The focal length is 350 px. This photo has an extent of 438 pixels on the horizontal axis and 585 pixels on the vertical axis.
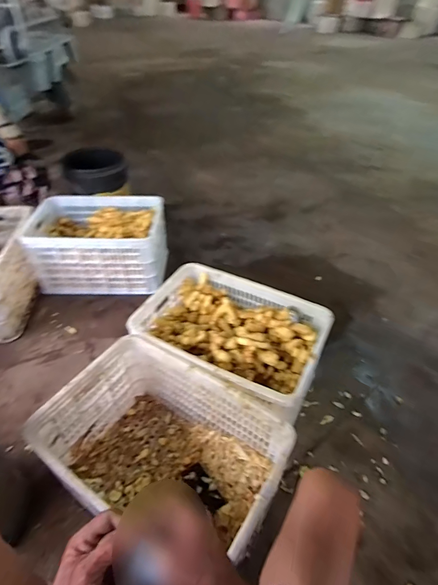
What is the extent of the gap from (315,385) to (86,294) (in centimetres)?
103.2

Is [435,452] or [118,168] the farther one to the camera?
[118,168]

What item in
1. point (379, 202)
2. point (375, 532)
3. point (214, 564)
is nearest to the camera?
point (214, 564)

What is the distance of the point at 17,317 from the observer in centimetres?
135.4

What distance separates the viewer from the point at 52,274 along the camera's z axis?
1444 mm

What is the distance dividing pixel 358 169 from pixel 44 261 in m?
2.243

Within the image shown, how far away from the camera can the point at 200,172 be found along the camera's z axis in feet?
7.998

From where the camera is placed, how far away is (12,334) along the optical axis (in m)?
1.341

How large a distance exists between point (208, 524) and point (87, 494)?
38.4 cm

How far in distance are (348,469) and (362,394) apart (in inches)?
9.58

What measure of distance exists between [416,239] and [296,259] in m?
0.648

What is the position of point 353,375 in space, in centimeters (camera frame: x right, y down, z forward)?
(44.9, 27.7, 116.7)

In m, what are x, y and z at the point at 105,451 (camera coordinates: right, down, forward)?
(-0.327, 0.457, 1.007)

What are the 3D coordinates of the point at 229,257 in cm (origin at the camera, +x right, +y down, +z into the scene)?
(5.5, -17.5, 177.0)

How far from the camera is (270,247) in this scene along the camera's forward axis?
181.6 centimetres

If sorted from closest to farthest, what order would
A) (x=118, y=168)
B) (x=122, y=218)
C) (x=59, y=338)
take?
(x=59, y=338) → (x=122, y=218) → (x=118, y=168)

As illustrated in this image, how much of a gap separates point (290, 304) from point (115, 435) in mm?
662

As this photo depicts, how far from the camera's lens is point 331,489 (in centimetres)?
53.0

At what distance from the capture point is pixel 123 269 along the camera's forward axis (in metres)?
1.436

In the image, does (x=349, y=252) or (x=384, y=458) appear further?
(x=349, y=252)

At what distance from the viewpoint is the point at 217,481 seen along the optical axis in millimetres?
922

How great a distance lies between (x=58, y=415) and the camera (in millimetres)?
851

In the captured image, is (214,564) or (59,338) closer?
(214,564)
